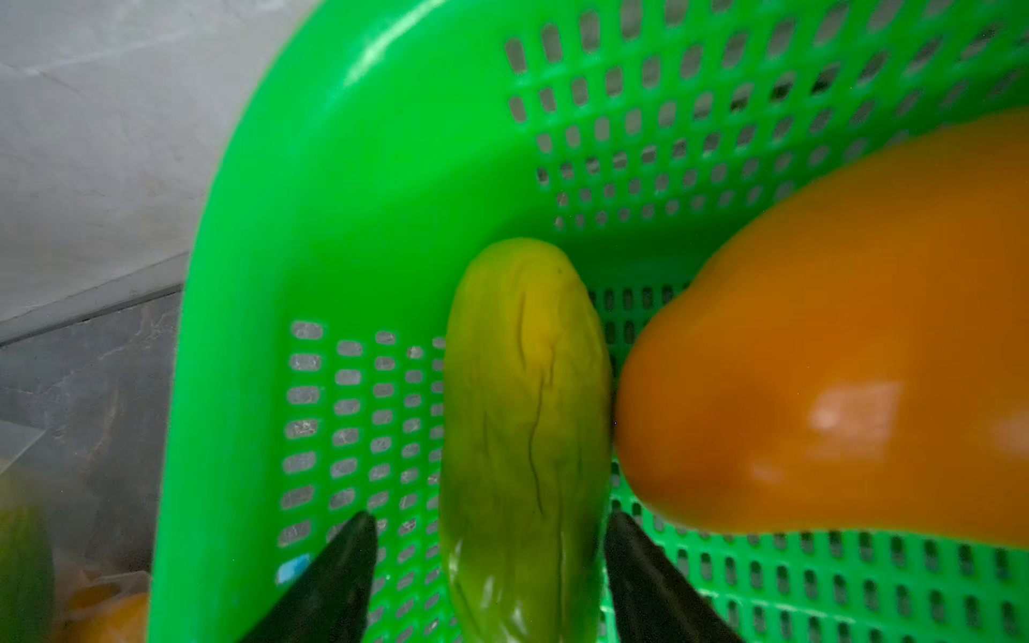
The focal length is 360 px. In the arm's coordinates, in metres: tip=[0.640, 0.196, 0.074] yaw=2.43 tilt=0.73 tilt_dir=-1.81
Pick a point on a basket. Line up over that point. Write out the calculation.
Basket: pixel (251, 279)
Spot straight below the gripper: (498, 527)
Error right in the image ≈ -0.038 m
Error up in the image ≈ 0.055 m
Image right, in the arm's axes = (cos(yaw), sin(yaw)) = (cos(2.43), sin(2.43)) = (-0.757, 0.653)
Image up, in the arm's axes = (-sin(yaw), cos(yaw)) = (-0.653, -0.757)
Move = error right × image right + error up × image up = -0.038 × (-0.757, 0.653) + 0.055 × (-0.653, -0.757) = (-0.007, -0.066) m
Target = tip + move = (0.640, 0.196) + (-0.007, -0.066) = (0.633, 0.130) m
Distance to move = √((-0.007)² + (-0.066)²) = 0.066 m
Lined up to begin with (within 0.02 m)? 0.066 ≥ 0.02, so no
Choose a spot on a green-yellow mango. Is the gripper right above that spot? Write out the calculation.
Green-yellow mango: pixel (529, 417)
Spot straight below the gripper: (498, 527)
Error right in the image ≈ 0.013 m
Error up in the image ≈ 0.028 m
Image right, in the arm's axes = (cos(yaw), sin(yaw)) = (cos(2.43), sin(2.43)) = (-0.757, 0.653)
Image up, in the arm's axes = (-sin(yaw), cos(yaw)) = (-0.653, -0.757)
Move = error right × image right + error up × image up = 0.013 × (-0.757, 0.653) + 0.028 × (-0.653, -0.757) = (-0.028, -0.013) m
Target = tip + move = (0.640, 0.196) + (-0.028, -0.013) = (0.612, 0.183) m
Distance to move = √((-0.028)² + (-0.013)²) = 0.031 m
Lined up (within 0.02 m)? 0.031 ≥ 0.02, so no
